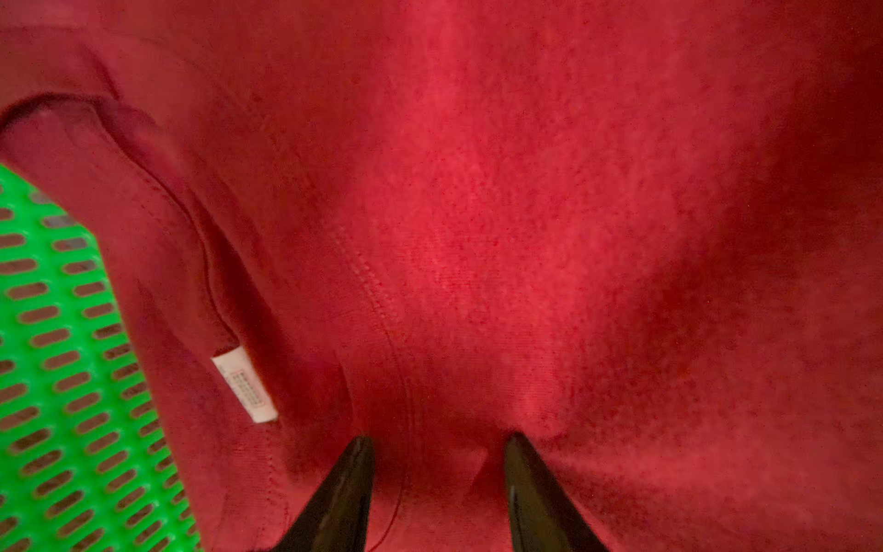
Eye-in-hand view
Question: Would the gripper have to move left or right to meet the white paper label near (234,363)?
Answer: Left.

